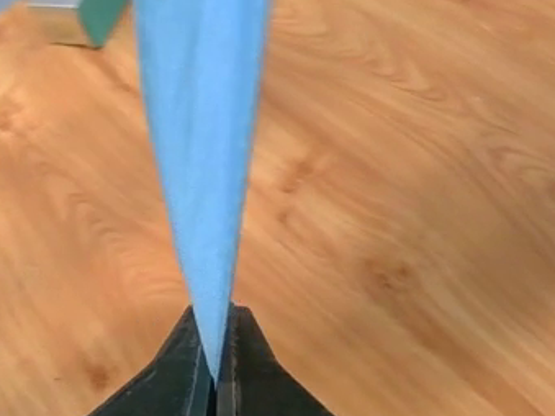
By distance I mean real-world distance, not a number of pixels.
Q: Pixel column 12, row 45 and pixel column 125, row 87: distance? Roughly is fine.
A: approx. 0.13 meters
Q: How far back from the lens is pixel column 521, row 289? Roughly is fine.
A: approx. 0.37 meters
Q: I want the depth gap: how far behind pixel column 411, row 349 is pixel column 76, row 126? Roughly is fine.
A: approx. 0.13 meters
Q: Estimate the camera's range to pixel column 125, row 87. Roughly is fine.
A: approx. 0.51 meters
